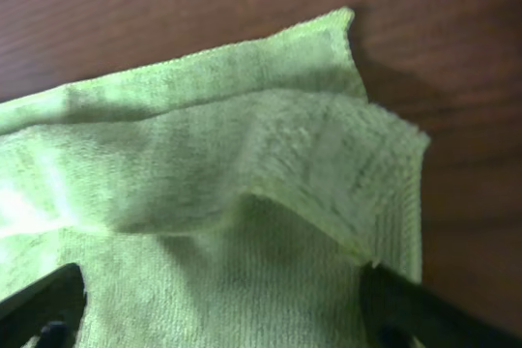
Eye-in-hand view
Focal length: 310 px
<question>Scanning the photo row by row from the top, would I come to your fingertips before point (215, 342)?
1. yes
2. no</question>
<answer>1. yes</answer>
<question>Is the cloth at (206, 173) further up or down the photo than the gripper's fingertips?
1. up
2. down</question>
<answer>1. up</answer>
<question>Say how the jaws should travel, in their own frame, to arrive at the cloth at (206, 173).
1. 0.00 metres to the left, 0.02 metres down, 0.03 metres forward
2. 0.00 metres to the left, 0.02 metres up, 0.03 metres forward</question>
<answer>2. 0.00 metres to the left, 0.02 metres up, 0.03 metres forward</answer>
